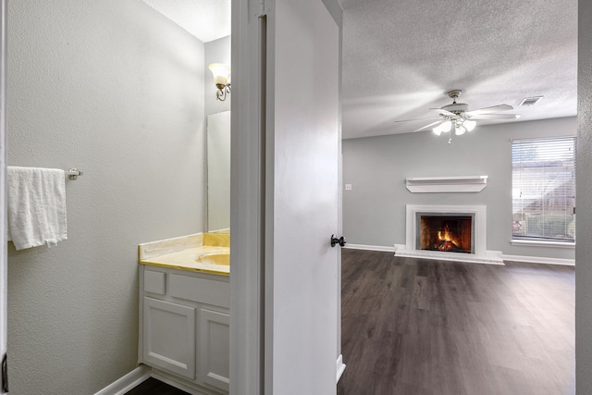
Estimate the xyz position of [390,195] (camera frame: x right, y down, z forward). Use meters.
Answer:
(1.96, -0.04, 5.75)

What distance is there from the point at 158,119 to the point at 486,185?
17.6ft

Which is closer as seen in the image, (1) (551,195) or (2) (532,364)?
(2) (532,364)

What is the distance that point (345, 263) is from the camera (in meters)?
4.82

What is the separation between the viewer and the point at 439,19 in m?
2.03

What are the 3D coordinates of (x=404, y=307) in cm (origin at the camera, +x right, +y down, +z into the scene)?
(114, 115, 292)

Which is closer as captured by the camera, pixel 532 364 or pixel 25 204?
pixel 25 204

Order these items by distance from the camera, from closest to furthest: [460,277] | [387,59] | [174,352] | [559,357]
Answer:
1. [174,352]
2. [559,357]
3. [387,59]
4. [460,277]

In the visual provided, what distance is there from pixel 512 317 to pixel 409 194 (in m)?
3.19

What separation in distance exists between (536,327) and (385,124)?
3.55 m

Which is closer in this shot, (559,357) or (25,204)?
(25,204)

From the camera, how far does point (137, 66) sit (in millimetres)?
1768

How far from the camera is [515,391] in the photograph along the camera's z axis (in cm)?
166

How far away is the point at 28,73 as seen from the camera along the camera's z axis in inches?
51.1

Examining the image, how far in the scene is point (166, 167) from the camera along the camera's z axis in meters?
1.98

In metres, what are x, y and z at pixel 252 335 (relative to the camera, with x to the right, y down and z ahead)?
(-0.16, 0.49, 0.99)

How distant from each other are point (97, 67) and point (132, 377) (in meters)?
1.87

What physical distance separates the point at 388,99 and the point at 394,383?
3.17 metres

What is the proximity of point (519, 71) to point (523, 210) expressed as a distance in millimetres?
3075

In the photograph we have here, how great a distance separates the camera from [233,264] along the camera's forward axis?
3.38 ft

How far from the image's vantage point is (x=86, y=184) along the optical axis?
1530 mm

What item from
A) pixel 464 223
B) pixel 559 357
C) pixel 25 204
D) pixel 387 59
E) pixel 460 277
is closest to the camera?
pixel 25 204

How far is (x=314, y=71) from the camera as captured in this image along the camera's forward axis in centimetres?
130
